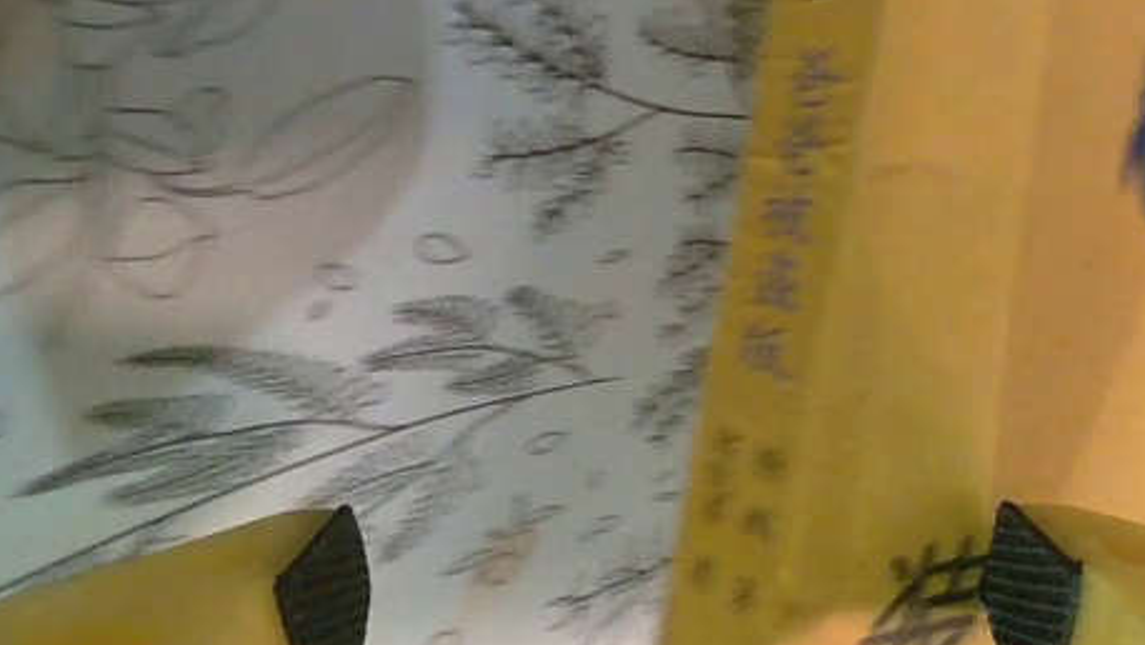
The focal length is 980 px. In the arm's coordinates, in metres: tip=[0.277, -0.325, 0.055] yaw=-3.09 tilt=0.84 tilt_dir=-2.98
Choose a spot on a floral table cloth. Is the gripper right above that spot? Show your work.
Floral table cloth: at (228, 96)
Spot straight below the gripper: (679, 552)
Offset right in the image: about -0.019 m
Offset up in the image: about 0.044 m
Image right, in the arm's axes = (cos(yaw), sin(yaw)) = (cos(-3.09), sin(-3.09)) = (-0.999, -0.052)
Image up, in the arm's axes = (-sin(yaw), cos(yaw)) = (0.052, -0.999)
Move = offset right * image right + offset up * image up = -0.019 * (-0.999, -0.052) + 0.044 * (0.052, -0.999) = (0.021, -0.043) m
Goal = tip + move = (0.277, -0.325) + (0.021, -0.043) = (0.298, -0.368) m
Length of the move = sqrt(0.021^2 + (-0.043)^2) = 0.048 m
Lined up (within 0.02 m)? 0.048 >= 0.02, so no
